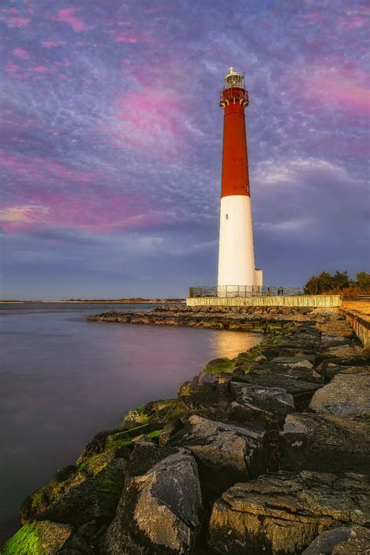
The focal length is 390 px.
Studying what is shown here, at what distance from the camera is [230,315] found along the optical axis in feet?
70.8

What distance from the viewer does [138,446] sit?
2.96m

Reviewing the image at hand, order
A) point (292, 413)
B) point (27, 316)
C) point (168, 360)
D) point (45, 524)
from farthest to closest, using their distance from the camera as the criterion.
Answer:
point (27, 316) > point (168, 360) > point (292, 413) > point (45, 524)

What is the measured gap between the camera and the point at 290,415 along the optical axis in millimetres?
3449

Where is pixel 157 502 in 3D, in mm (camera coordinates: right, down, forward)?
(-155, 1261, 2184)

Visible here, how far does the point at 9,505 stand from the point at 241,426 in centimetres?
226

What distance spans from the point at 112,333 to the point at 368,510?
61.3 feet

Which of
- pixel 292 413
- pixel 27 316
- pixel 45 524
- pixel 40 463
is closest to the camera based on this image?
pixel 45 524

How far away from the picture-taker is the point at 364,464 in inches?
109

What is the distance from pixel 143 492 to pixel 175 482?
0.20 m

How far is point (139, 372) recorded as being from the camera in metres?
9.73

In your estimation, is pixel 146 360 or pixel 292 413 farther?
pixel 146 360

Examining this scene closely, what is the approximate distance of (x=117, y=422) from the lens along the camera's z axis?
19.4ft

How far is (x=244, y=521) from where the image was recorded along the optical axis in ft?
6.81

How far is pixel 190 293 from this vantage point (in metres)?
27.9

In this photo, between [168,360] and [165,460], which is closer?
[165,460]

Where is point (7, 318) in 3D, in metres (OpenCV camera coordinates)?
(-18.06, 4.13, 39.59)

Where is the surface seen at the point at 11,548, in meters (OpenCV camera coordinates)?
(-1.13, 1.76, 2.53)

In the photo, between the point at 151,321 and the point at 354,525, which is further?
the point at 151,321

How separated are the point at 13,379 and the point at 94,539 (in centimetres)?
776

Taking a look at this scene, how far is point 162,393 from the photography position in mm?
7613

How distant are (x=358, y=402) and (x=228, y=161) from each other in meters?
20.0

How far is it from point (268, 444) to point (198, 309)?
71.5 ft
